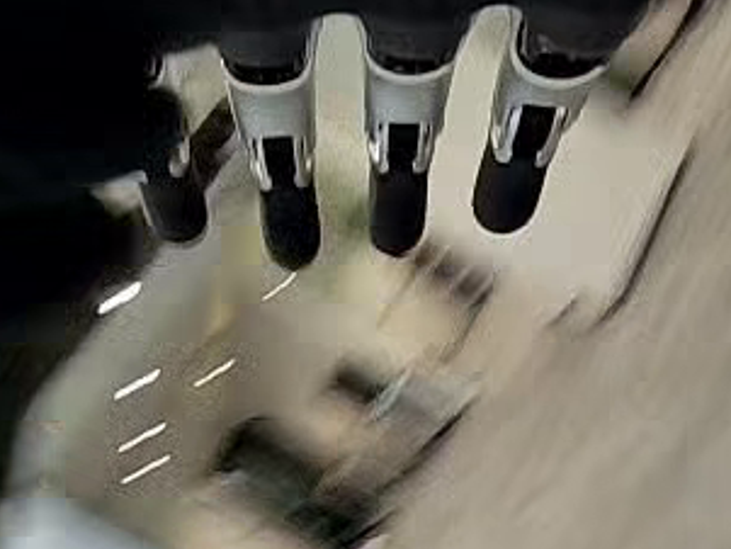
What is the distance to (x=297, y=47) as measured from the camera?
14.4 cm

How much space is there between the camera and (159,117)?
0.196ft

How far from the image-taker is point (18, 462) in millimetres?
117

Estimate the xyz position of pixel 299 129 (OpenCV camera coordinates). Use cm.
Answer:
(-1.4, -3.0, 17.1)

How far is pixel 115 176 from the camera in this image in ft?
0.200

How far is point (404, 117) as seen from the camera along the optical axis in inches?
6.37

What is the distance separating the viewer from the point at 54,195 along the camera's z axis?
0.061m

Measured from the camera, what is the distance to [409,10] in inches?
2.98

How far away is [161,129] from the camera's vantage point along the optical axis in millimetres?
60

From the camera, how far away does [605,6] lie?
7.6 centimetres
